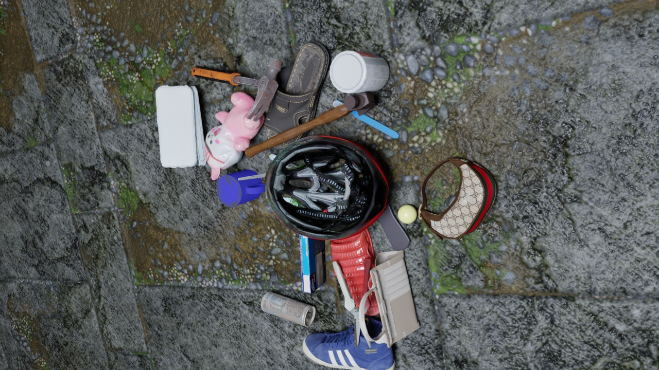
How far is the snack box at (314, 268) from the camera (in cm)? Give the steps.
Edge pixels: (311, 238), (312, 292)
Actual size across the view ≈ 12.9 cm
Size in pixels = sqrt((312 - 311)^2 + (292 - 238)^2) = 54 px
Focal length ≈ 470 px
Depth = focal length * actual size / size in pixels = 470 * 12.9 / 54 = 112.3 cm
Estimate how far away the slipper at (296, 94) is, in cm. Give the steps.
Edge pixels: (312, 41), (285, 130)
Actual size across the view ≈ 21.0 cm
Size in pixels = sqrt((312 - 285)^2 + (130 - 41)^2) = 93 px
Depth = focal length * actual size / size in pixels = 470 * 21.0 / 93 = 106.1 cm
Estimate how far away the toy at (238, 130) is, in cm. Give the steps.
Edge pixels: (253, 98), (210, 167)
Actual size across the view ≈ 19.9 cm
Size in pixels = sqrt((253 - 210)^2 + (167 - 98)^2) = 81 px
Depth = focal length * actual size / size in pixels = 470 * 19.9 / 81 = 115.5 cm
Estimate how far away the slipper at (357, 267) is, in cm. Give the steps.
Edge pixels: (351, 236), (368, 315)
Actual size across the view ≈ 18.6 cm
Size in pixels = sqrt((368 - 351)^2 + (315 - 236)^2) = 81 px
Depth = focal length * actual size / size in pixels = 470 * 18.6 / 81 = 107.9 cm
